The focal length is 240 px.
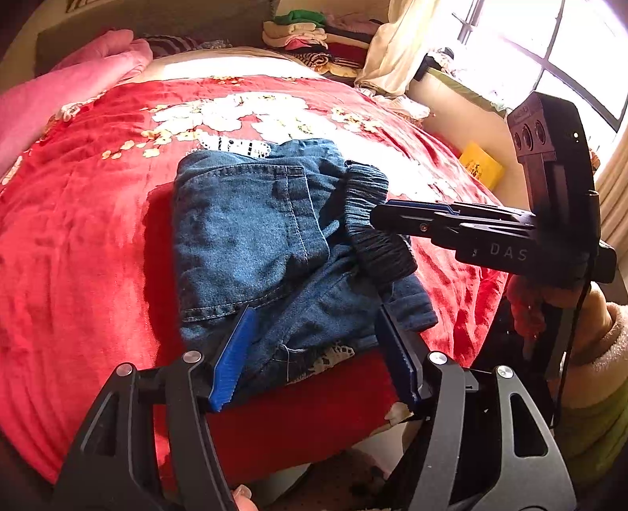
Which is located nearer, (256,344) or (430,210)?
(256,344)

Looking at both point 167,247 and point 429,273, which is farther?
point 429,273

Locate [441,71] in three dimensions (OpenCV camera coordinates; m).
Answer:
(0.989, -1.416, 1.302)

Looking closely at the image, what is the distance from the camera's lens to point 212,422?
0.11m

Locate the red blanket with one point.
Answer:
(76,243)

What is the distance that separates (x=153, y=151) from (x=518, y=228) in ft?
1.15

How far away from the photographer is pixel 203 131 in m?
0.28

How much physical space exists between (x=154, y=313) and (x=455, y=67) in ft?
7.50

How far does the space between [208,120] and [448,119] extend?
173.8 cm

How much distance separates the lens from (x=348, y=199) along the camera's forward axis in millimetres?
170

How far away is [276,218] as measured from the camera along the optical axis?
0.504 feet

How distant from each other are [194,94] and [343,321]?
525 millimetres

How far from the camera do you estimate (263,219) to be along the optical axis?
15.1 centimetres

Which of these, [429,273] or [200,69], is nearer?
[429,273]

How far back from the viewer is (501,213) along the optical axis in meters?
0.14

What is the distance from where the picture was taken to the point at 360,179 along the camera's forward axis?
17.7 cm

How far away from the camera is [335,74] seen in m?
1.38

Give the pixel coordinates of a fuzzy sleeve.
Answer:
(604, 339)

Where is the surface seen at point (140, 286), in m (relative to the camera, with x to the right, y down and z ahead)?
(-0.122, 0.022, 0.140)

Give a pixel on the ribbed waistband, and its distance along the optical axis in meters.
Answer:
(374, 236), 0.152 meters
